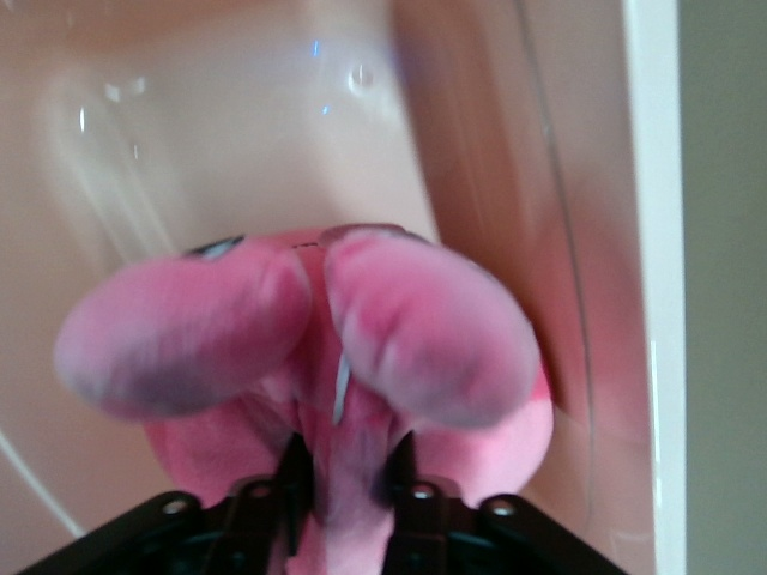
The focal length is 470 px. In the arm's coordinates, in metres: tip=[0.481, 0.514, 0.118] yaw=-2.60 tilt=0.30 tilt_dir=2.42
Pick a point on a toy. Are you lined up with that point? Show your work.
Toy: pixel (350, 336)
Where the gripper would land: (355, 458)
Offset right in the image ≈ 0.000 m
Offset up in the image ≈ 0.054 m
Image right, in the arm's axes = (cos(yaw), sin(yaw)) = (cos(-2.60), sin(-2.60)) = (-0.857, -0.516)
Image up, in the arm's axes = (-sin(yaw), cos(yaw)) = (0.516, -0.857)
Move = offset right × image right + offset up × image up = 0.000 × (-0.857, -0.516) + 0.054 × (0.516, -0.857) = (0.028, -0.046) m
Target = tip + move = (0.481, 0.514) + (0.028, -0.046) = (0.509, 0.468) m
Distance to move = √(0.028² + (-0.046)²) = 0.054 m
Lined up (within 0.02 m)? 0.054 ≥ 0.02, so no
